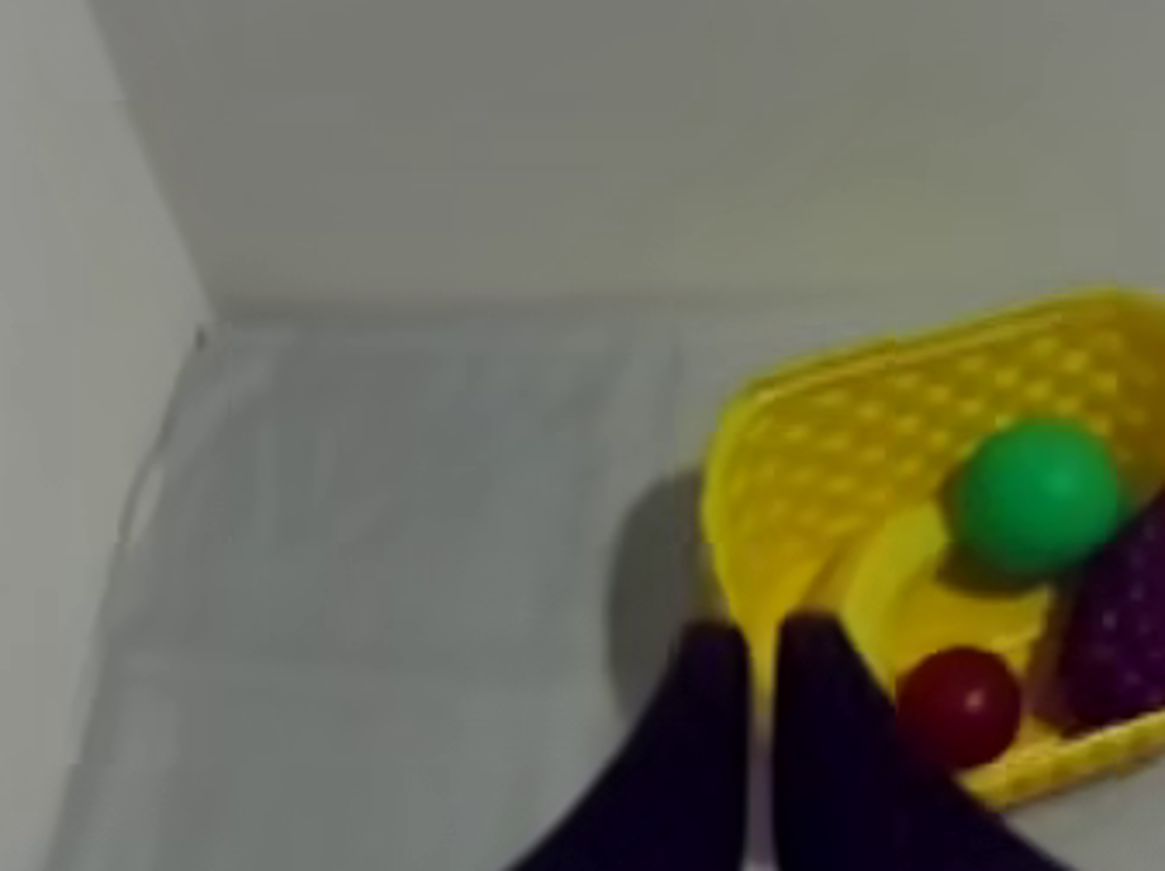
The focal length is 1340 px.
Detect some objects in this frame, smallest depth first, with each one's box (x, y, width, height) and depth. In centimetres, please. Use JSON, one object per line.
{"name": "red ball", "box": [895, 646, 128, 125], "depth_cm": 47.4}
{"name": "green ball", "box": [951, 418, 176, 163], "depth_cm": 52.0}

